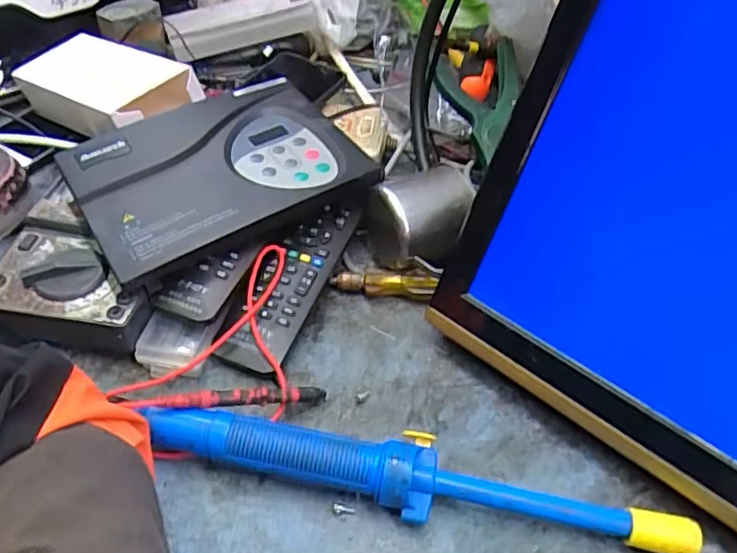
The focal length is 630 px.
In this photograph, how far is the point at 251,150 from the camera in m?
0.477

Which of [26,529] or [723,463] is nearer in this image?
[26,529]

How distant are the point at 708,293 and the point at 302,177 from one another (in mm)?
423

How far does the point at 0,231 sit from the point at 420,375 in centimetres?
34.7

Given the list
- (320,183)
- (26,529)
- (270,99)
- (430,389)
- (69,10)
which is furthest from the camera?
(69,10)

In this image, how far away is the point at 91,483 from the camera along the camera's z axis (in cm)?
24.8

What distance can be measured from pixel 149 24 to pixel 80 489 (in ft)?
1.660

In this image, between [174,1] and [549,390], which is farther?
[174,1]

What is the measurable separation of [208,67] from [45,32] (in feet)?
0.509

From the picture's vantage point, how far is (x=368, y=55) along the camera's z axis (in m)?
0.715

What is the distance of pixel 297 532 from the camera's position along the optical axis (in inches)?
13.44

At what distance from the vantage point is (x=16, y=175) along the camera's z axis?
1.568 feet

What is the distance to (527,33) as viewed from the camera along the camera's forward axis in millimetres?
525

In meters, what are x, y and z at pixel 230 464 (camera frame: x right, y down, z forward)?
(-0.079, 0.107, 0.357)

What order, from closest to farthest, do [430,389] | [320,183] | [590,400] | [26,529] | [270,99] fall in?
1. [26,529]
2. [590,400]
3. [430,389]
4. [320,183]
5. [270,99]

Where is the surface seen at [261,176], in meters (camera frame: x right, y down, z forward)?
(-0.078, -0.073, 0.455)

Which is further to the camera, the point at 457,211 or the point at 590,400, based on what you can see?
the point at 457,211

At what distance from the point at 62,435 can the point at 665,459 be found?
0.301 metres

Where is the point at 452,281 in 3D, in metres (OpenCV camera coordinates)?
(0.055, 0.003, 0.413)

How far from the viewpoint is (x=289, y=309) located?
426 millimetres

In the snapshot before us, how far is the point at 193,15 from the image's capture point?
2.085ft

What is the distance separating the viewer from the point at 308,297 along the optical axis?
0.434m

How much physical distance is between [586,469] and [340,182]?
24.5cm
